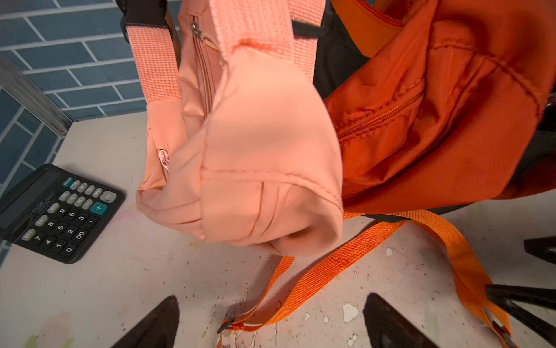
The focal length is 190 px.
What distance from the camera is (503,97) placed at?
0.11 m

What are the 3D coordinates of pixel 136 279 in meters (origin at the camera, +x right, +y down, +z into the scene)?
(-0.184, 0.118, 0.264)

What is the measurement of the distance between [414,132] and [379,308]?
0.12m

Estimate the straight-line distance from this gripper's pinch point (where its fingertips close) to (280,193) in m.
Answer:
0.05

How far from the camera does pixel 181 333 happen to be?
0.775 feet

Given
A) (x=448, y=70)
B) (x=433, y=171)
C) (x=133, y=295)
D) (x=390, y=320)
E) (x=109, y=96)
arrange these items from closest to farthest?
(x=390, y=320), (x=448, y=70), (x=433, y=171), (x=133, y=295), (x=109, y=96)

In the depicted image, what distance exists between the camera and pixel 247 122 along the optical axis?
8.2 centimetres

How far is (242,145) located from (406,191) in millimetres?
147

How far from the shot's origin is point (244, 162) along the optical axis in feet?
0.27

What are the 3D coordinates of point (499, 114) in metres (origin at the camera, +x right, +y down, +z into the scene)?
(0.130, -0.039, 0.111)

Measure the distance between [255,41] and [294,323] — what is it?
268 mm

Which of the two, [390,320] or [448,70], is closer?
[390,320]

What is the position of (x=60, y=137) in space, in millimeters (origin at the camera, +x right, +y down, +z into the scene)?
(-492, -107, 453)

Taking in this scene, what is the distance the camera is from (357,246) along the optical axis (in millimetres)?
284

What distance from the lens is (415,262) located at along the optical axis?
10.75 inches

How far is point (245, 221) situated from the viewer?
9.5 cm

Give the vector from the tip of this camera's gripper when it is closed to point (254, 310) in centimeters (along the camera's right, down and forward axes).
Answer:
(-2.1, 9.1, 14.2)

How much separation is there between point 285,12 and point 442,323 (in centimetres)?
34.1

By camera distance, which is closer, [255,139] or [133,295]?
[255,139]

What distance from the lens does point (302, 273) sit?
10.57 inches

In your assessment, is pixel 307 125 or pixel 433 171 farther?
pixel 433 171

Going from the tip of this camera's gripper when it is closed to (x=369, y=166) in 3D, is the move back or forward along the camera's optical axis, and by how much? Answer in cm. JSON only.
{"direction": "forward", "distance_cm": 7.0}

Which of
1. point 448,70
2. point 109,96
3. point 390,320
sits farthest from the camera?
point 109,96

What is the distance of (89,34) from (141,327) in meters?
0.53

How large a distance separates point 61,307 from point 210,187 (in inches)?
12.87

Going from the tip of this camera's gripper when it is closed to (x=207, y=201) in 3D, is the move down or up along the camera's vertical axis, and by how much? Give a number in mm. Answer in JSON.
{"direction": "up", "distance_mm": 44}

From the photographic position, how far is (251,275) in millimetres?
268
